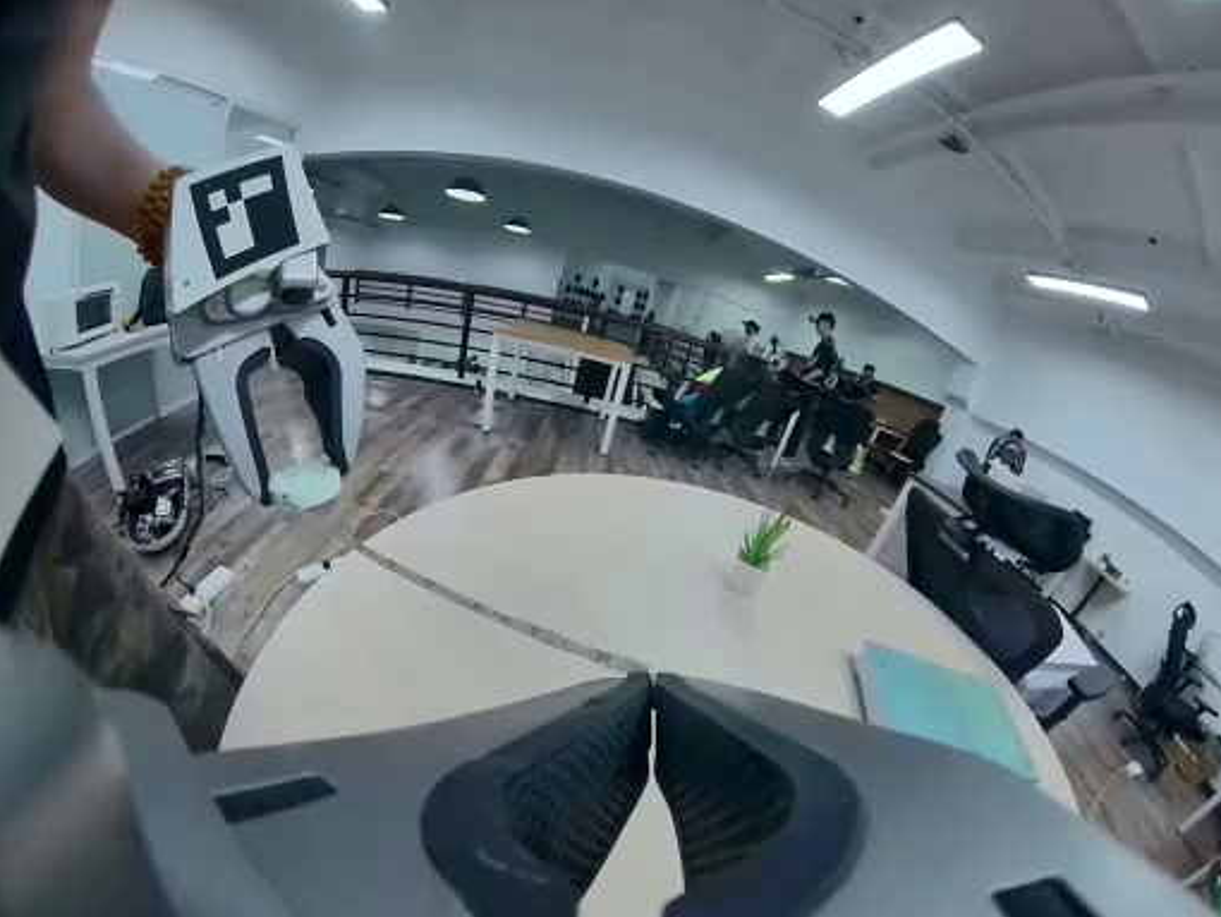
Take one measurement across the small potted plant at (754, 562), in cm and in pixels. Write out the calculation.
Actual span ≈ 12.1 cm
Opposite edges: (740, 592), (779, 512)
Apparent span = √((779 - 740)² + (592 - 512)²) = 89 px
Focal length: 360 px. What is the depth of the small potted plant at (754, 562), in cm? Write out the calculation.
Distance from the camera = focal length · actual span / apparent span = 360 · 12.1 / 89 = 48.9 cm
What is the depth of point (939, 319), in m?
3.392
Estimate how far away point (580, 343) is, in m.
2.578
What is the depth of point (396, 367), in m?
3.048
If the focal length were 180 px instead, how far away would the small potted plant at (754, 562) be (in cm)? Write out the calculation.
Distance from the camera = focal length · actual span / apparent span = 180 · 12.1 / 89 = 24.5 cm
